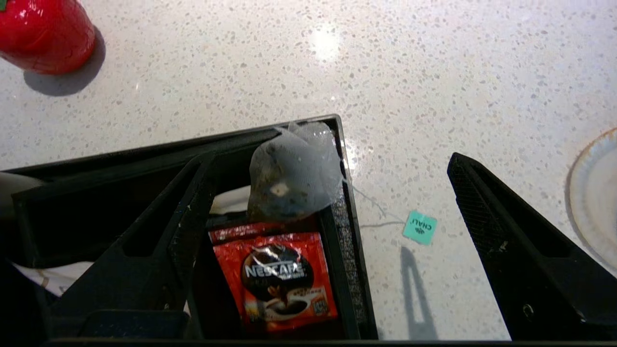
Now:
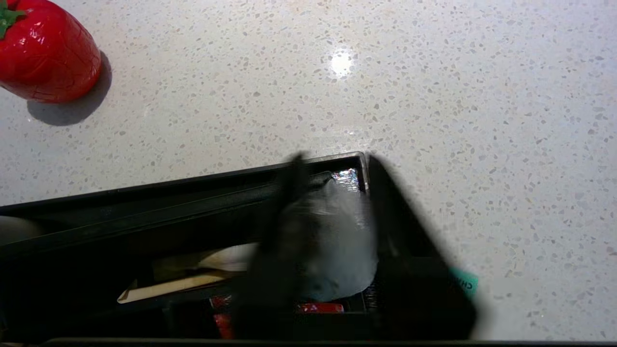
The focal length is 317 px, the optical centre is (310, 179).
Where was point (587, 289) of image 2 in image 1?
hidden
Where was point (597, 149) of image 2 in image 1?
[538, 111]
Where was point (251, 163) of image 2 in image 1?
[240, 127]
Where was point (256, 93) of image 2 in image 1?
[243, 64]
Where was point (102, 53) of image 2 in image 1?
[95, 27]
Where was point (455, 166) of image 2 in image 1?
[419, 127]
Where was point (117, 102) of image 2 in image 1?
[112, 73]
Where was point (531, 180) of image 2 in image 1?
[483, 138]
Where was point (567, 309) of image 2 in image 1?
hidden
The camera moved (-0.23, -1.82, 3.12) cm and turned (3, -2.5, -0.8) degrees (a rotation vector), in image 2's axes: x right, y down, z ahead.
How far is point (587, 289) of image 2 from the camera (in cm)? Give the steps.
Same point in image 1: hidden, so can't triangulate
Depth ≈ 19.5 cm
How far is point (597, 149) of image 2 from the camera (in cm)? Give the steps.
Same point in image 1: (538, 111)
Lens distortion: small
With the camera's turn undone = (538, 111) rotated by (-3, 2.5, 0.8) degrees = (558, 130)
Parallax in x = 558 - 597 = -39 px
Pixels from centre = 558 - 310 = 248 px
Depth = (focal length * move right - pixels from centre * move ahead) / parallax = (317 * (-0.23) - 248 * 3.12) / (-39) = (-72.91 - 773.76) / (-39) = -846.67 / (-39) = 21.7 cm
